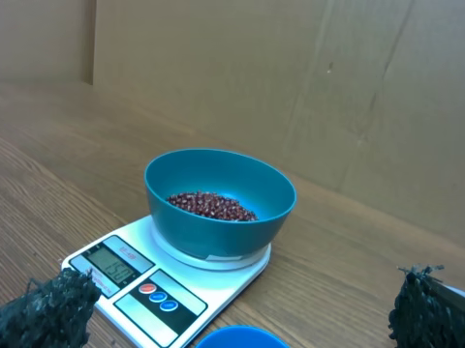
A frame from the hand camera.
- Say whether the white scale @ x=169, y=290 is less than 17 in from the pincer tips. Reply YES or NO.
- YES.
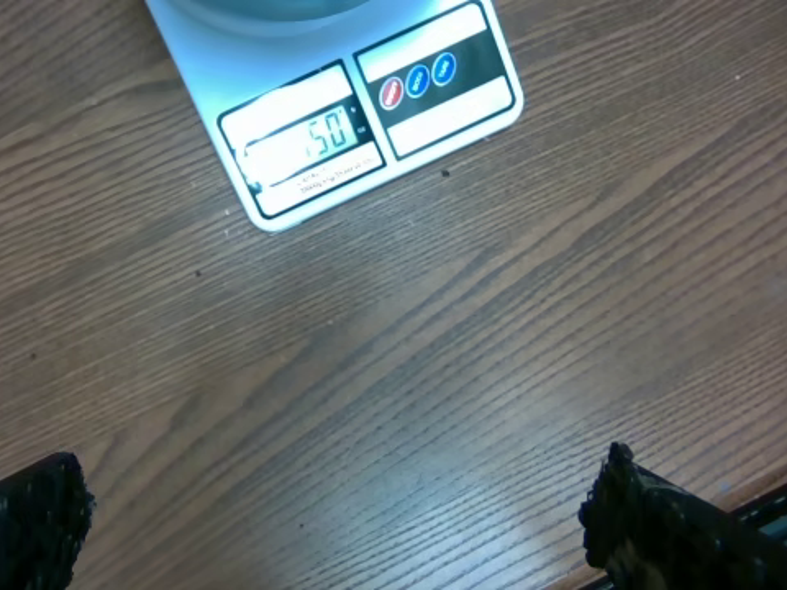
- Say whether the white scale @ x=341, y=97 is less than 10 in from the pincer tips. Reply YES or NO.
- YES.
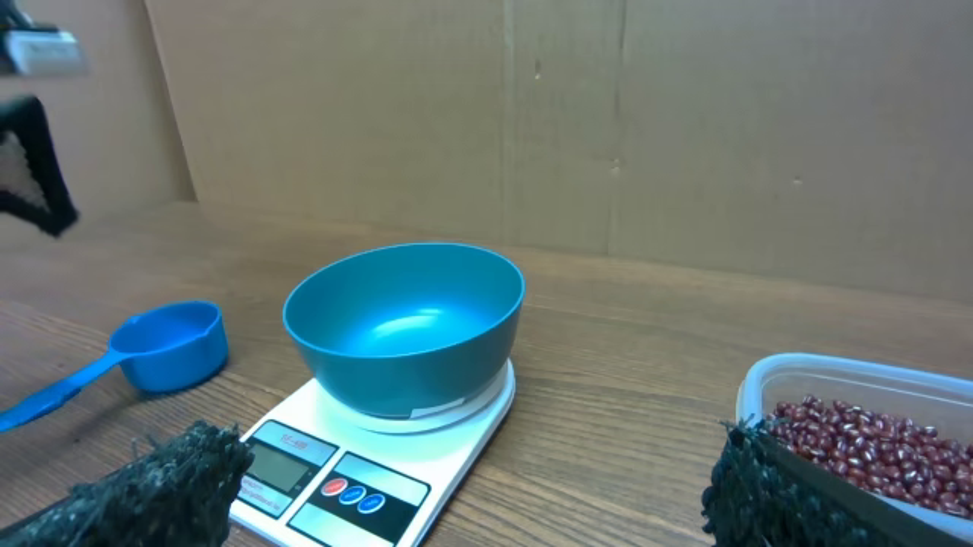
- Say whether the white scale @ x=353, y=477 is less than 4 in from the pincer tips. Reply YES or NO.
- NO.
